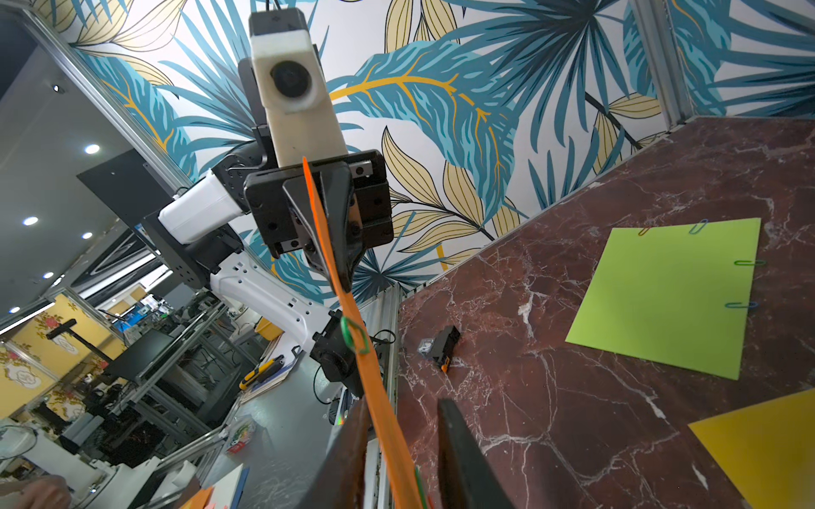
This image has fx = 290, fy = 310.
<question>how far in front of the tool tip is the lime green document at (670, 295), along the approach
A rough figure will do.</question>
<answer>Roughly 0.22 m ahead of the tips.</answer>
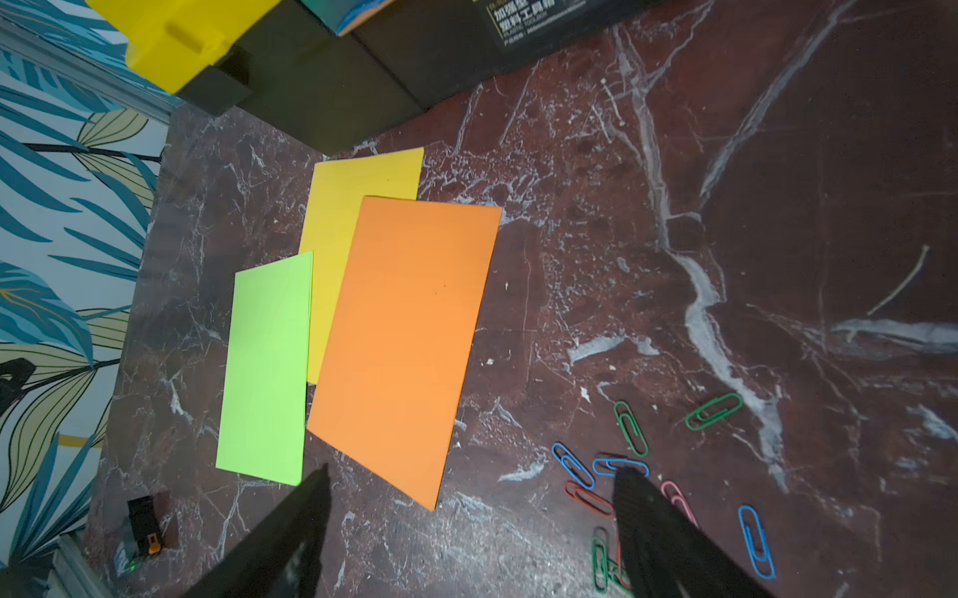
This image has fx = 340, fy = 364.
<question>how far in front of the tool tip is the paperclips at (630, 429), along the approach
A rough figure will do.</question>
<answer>Roughly 0.08 m ahead of the tips.</answer>
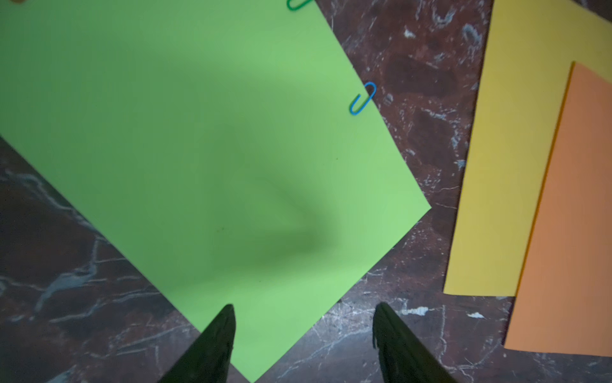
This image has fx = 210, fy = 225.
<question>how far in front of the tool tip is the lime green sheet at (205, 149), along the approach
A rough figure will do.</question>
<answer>Roughly 0.04 m ahead of the tips.</answer>
